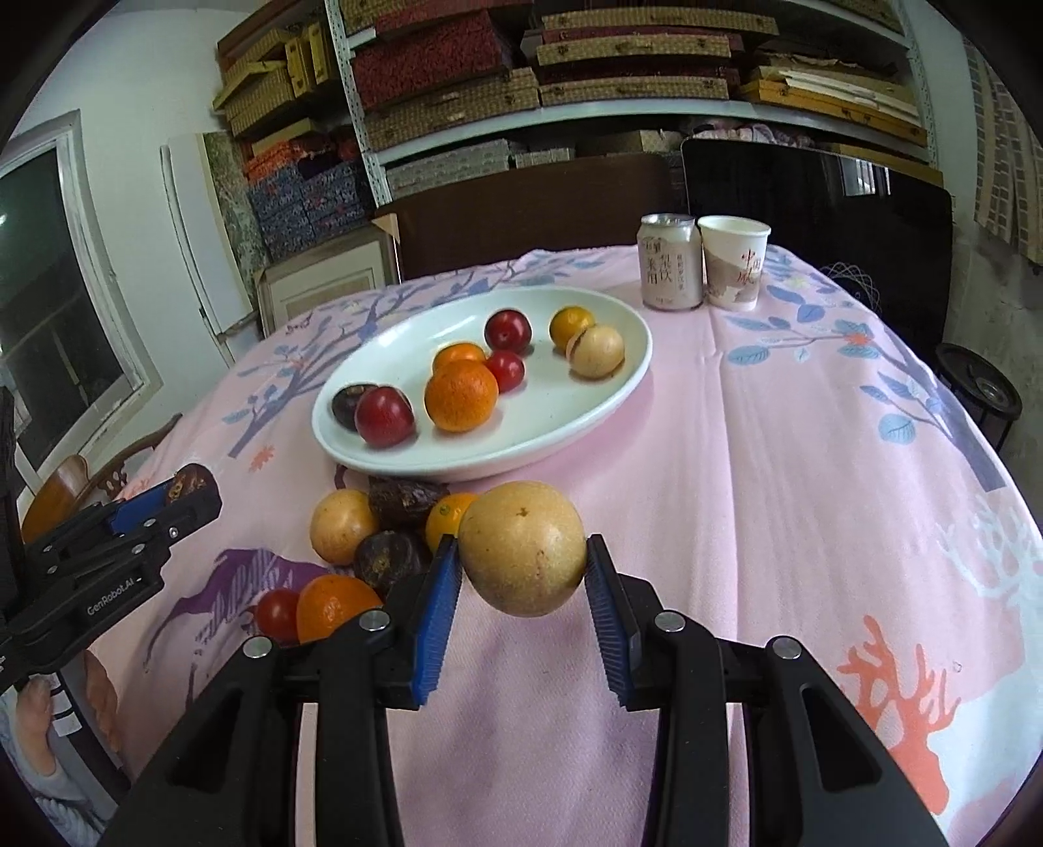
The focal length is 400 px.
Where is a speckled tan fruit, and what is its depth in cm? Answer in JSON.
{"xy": [523, 539], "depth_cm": 10.5}
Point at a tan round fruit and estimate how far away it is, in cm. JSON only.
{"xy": [342, 518], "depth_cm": 19.3}
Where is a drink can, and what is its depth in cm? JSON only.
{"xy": [668, 239], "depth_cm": 32.1}
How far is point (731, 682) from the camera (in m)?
0.06
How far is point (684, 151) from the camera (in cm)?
76.1
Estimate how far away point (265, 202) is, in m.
1.13
